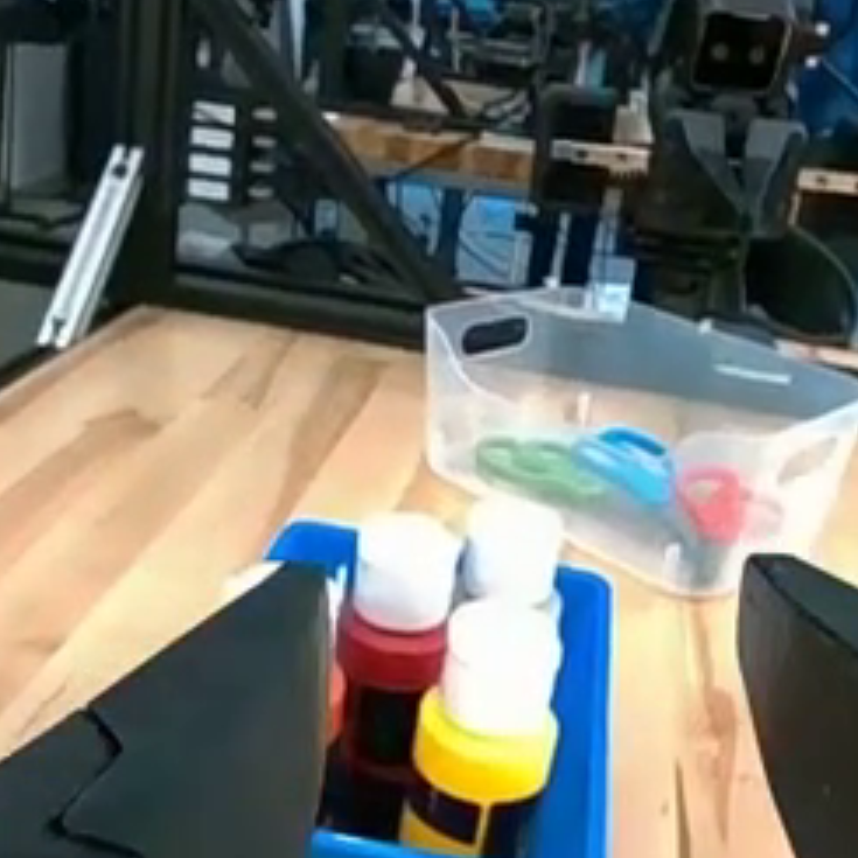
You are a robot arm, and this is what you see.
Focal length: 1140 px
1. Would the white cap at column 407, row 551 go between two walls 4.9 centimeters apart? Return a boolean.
true
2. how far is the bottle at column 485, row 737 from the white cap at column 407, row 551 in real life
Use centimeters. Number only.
5.5
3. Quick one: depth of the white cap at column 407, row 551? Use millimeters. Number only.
299
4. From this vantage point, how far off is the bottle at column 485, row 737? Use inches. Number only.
10.4
